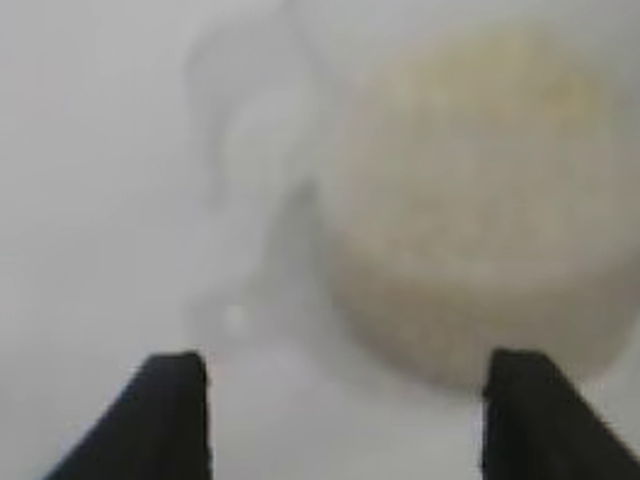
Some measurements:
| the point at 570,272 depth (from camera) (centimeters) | 23.3 |
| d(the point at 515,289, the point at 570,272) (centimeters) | 1.2 |
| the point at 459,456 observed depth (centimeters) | 21.1 |
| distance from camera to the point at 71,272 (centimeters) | 23.7 |
